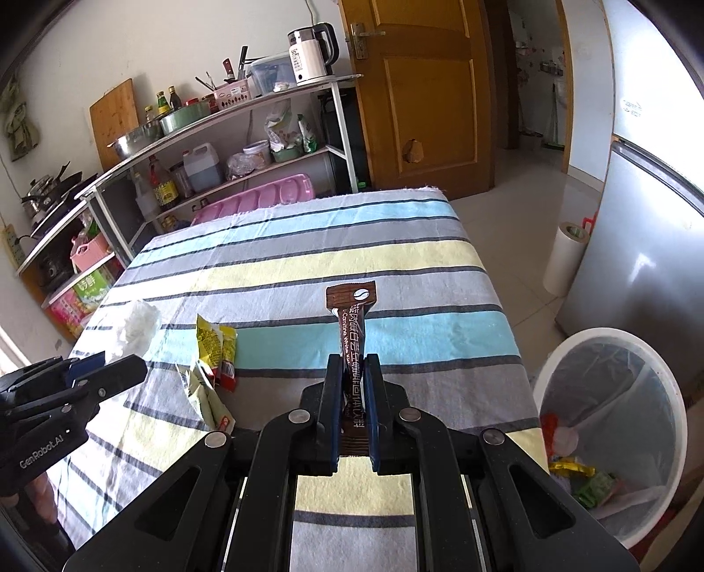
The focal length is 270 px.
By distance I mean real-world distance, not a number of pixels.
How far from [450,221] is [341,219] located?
0.470ft

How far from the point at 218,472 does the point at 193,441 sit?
0.499 feet

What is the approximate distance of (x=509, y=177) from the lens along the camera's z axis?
158.9 cm

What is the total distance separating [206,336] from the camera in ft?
0.643

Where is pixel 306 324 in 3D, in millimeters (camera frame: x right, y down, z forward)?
(-38, 25, 229)

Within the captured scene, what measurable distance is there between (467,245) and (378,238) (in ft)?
0.333

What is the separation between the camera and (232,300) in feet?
0.889

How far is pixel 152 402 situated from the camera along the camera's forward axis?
0.187 meters

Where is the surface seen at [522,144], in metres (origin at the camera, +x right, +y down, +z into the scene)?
(1.856, -1.625, 2.143)

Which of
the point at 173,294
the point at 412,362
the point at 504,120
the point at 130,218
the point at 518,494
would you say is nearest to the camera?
the point at 518,494

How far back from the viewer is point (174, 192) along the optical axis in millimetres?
1031

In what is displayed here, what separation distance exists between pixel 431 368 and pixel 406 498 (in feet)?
0.297

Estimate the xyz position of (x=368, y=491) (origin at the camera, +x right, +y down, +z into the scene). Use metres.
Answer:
(0.011, 0.112, 0.126)

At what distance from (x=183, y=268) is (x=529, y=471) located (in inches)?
16.86

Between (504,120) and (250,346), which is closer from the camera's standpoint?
(250,346)

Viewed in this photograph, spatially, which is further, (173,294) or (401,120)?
(401,120)

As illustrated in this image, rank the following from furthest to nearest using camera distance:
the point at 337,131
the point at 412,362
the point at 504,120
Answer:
the point at 504,120, the point at 337,131, the point at 412,362

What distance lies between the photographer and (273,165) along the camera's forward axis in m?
1.124

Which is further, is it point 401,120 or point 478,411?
point 401,120

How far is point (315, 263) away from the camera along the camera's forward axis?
11.45 inches

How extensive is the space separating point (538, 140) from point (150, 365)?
11.494ft

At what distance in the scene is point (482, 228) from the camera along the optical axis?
1.164m

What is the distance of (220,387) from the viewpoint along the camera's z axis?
0.194m
